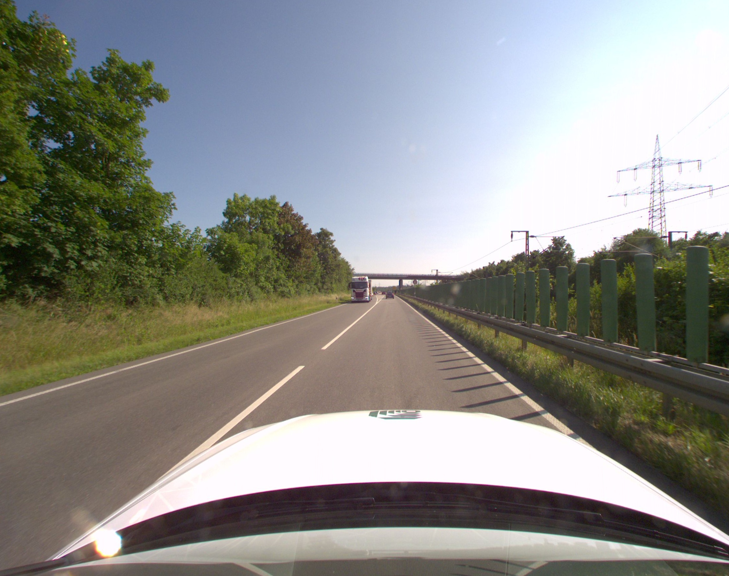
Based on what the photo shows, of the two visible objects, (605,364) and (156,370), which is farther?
(156,370)

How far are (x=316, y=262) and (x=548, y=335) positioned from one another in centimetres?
3771

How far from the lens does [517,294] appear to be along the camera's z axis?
7.66m

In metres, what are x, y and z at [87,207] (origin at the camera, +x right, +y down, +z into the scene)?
(-9.45, -2.73, 11.76)

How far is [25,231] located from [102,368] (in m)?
6.01

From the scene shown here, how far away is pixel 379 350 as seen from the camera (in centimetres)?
802

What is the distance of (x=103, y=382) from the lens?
19.2 ft

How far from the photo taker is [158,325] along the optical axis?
12455 millimetres

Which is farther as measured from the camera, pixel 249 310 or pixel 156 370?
pixel 249 310

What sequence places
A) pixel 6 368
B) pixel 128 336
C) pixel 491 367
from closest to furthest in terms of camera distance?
pixel 491 367
pixel 6 368
pixel 128 336

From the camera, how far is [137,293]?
13803mm

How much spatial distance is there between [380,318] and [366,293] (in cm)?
2691

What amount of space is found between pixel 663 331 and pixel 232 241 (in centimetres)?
2241

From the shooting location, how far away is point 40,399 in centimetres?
505

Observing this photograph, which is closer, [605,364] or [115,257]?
[605,364]

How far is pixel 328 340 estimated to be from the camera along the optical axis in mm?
10029

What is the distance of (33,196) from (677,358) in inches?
557

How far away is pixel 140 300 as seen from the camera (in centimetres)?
1364

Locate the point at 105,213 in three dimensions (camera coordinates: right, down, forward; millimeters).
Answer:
(-11000, -3156, 14600)

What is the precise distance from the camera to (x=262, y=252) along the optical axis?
2541cm

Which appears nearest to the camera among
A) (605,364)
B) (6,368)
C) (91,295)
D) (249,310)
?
(605,364)

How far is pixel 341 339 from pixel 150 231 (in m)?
11.9

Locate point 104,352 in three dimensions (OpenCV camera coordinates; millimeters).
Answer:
(-6666, 1665, 8789)
